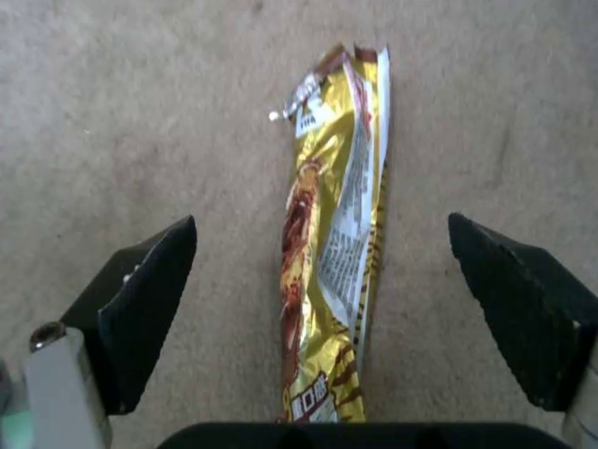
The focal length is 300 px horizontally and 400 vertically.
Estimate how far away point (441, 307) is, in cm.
15.3
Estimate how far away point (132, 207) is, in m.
0.183
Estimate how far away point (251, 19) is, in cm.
22.7
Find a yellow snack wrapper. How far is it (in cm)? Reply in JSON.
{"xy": [326, 249], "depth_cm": 13.8}
